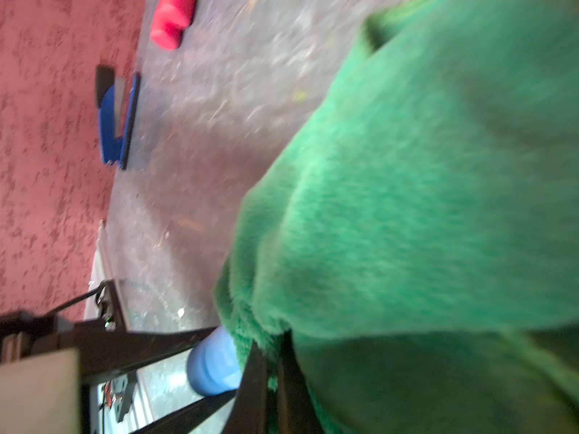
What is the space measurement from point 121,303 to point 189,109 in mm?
303

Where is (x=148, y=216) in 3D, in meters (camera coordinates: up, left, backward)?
(0.001, 0.184, -0.305)

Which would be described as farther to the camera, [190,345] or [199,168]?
[199,168]

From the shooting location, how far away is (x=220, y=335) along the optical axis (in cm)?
12.2

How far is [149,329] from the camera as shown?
0.881ft

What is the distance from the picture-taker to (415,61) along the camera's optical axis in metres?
0.071

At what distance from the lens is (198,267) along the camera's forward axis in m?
0.199

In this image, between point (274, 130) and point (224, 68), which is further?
point (224, 68)

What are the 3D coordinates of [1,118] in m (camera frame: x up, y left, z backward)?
(0.161, 0.507, -0.391)

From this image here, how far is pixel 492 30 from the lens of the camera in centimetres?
6.4

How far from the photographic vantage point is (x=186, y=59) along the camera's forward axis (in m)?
0.257

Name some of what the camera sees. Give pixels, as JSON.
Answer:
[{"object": "green cloth", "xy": [438, 207]}]

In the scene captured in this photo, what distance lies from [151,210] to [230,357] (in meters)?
0.246

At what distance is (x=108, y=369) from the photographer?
111 mm

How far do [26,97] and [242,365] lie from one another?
604 mm

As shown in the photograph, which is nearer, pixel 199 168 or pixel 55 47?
pixel 199 168

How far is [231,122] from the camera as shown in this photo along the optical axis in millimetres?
183

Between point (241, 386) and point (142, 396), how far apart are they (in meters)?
0.290
